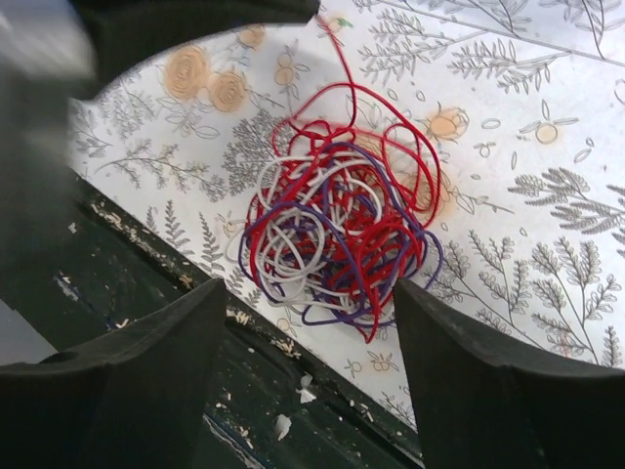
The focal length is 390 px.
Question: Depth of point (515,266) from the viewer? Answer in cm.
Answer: 19.0 cm

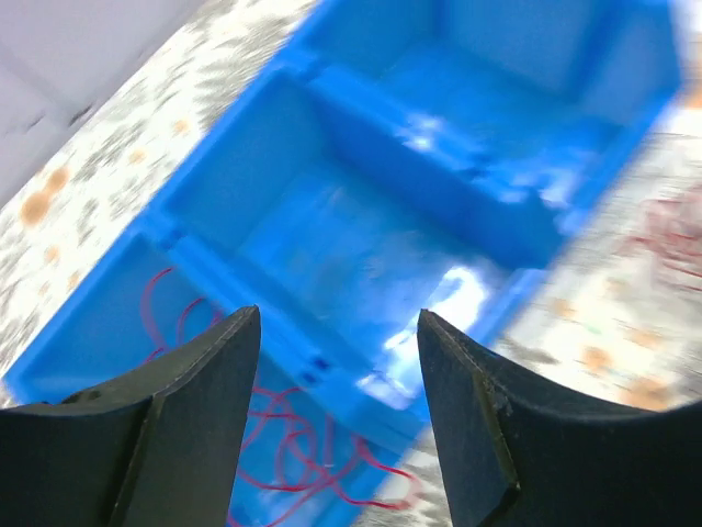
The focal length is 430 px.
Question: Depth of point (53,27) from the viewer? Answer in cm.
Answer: 42.7 cm

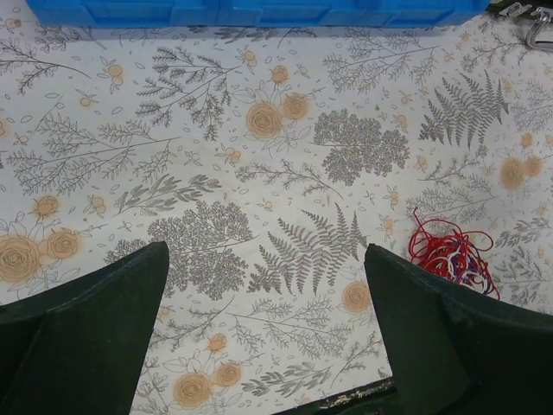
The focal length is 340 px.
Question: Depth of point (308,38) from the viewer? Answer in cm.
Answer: 38.5 cm

